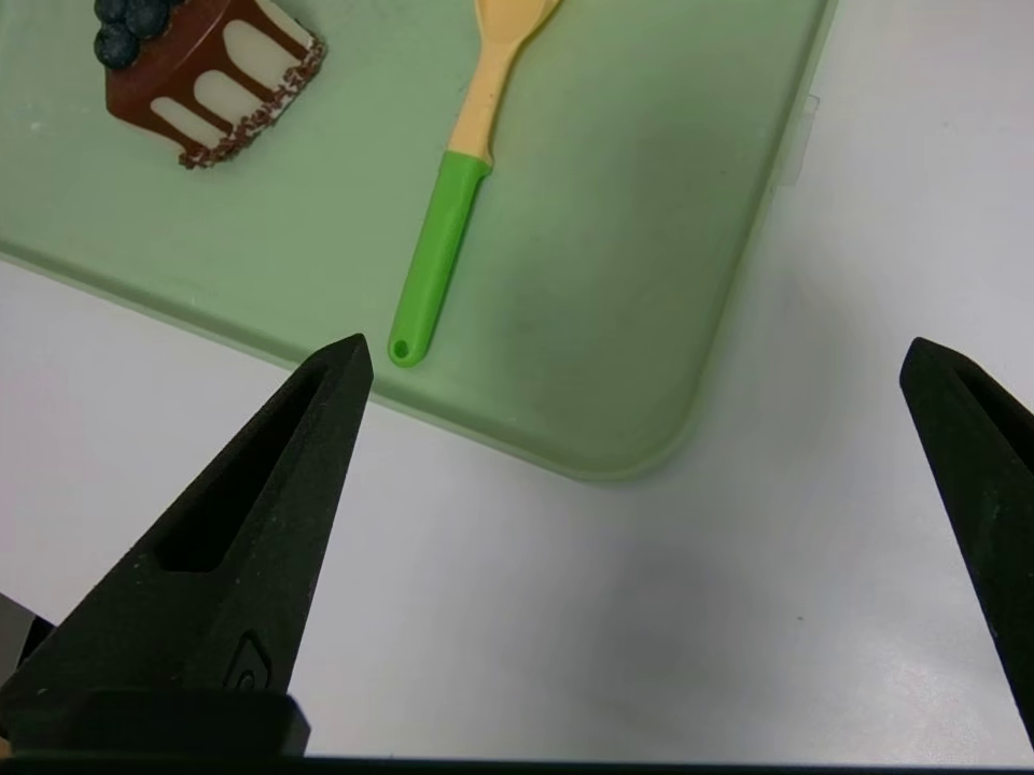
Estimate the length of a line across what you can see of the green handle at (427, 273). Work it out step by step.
Physical span ≈ 7.7 cm
Edges: (396, 364), (469, 155)
Apparent span = √((469 − 396)² + (364 − 155)²) = 221 px
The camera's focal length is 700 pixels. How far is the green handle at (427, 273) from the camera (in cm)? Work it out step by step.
Depth = focal length × physical span ÷ apparent span = 700 × 7.7 ÷ 221 = 24.4 cm
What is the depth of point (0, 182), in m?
0.326
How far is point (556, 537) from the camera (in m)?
0.237
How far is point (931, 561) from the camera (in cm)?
20.4
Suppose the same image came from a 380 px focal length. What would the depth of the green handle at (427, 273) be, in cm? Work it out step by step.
Depth = focal length × physical span ÷ apparent span = 380 × 7.7 ÷ 221 = 13.2 cm
